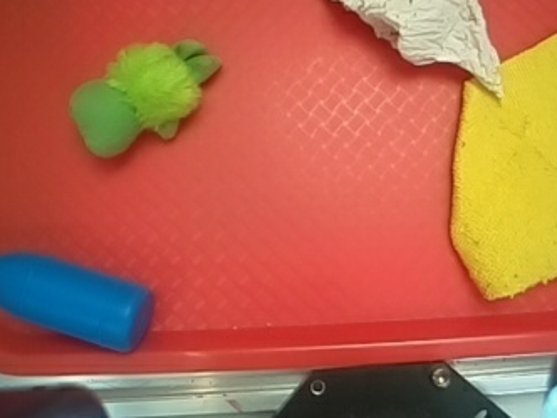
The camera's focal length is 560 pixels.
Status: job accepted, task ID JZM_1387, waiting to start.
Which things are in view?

Red tray, green fuzzy toy, blue cylindrical object, yellow cloth, crumpled white paper or tissue

Give the depth of the lime-green plush turtle at [136, 94] relative to the camera. [millimetres] Digits only.

311

What's the straight distance from the spot at pixel [502, 267] over to the blue bottle at [47, 294]? [millimetres] Digits only.

247

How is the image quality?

The image is somewhat soft and grainy, with light reflecting off the tray's textured surface.

Find the depth of the red tray at [319, 274]. [millimetres] Digits only.

320

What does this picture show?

A red tray seen from above holds a fuzzy green toy, a blue cylindrical object, a yellow cloth and a crumpled piece of white paper or tissue.

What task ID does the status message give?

JZM_1387

What is the distance between the lime-green plush turtle at [136, 94] and the red tray at [319, 274], measured point to point? [millimetres] Digits only.

143

